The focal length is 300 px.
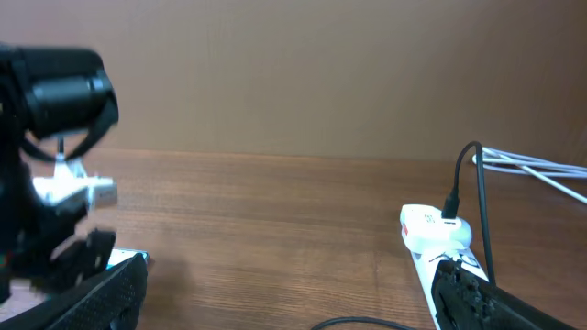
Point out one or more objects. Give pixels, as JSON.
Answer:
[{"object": "charger cable", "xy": [481, 187]}]

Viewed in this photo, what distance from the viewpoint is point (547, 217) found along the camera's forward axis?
0.441 metres

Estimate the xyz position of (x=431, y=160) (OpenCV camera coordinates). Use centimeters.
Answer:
(29.7, -0.7, 62.6)

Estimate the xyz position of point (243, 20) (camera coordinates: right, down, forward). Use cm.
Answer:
(-8.6, -26.3, 54.3)

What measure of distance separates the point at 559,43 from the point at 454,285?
648mm

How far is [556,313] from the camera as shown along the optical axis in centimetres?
29.5

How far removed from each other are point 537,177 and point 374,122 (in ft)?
1.042

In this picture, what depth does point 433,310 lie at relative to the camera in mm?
288

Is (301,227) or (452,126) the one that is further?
(452,126)

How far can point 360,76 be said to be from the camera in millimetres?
567

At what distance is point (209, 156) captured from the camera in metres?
0.645

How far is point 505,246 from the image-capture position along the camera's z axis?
38.4 centimetres

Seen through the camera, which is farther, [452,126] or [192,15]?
[452,126]

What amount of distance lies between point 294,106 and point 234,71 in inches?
5.44

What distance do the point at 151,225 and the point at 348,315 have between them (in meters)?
0.292

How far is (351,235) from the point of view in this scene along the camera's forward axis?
1.329ft

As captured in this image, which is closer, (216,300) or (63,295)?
(63,295)

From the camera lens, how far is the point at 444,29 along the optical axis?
0.519m
